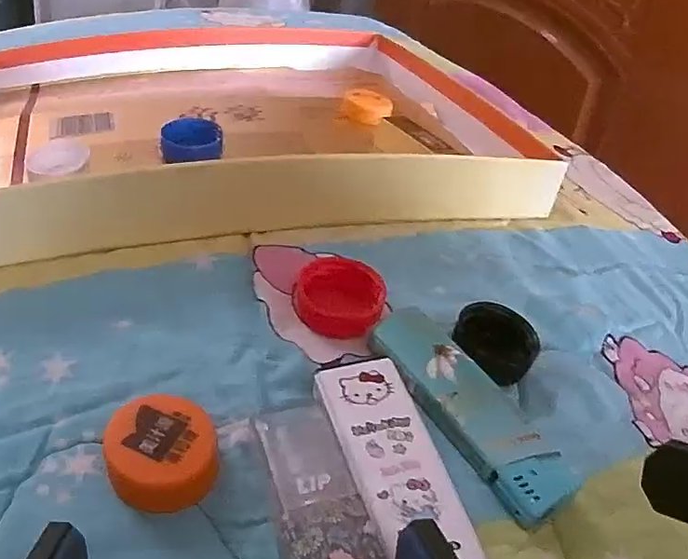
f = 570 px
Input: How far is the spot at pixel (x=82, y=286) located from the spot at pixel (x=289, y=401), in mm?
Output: 88 millimeters
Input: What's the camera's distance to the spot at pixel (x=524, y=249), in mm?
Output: 260 millimeters
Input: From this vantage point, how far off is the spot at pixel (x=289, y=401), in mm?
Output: 163 millimeters
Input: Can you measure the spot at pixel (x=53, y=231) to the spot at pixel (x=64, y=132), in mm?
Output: 110 millimeters
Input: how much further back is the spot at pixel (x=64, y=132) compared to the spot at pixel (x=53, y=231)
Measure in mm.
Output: 81 millimeters
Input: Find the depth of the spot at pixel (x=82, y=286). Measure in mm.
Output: 188 millimeters
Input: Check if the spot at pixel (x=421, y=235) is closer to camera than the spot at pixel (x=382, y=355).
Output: nope
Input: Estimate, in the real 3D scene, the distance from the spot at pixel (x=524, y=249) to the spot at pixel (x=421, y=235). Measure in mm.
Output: 52 millimeters
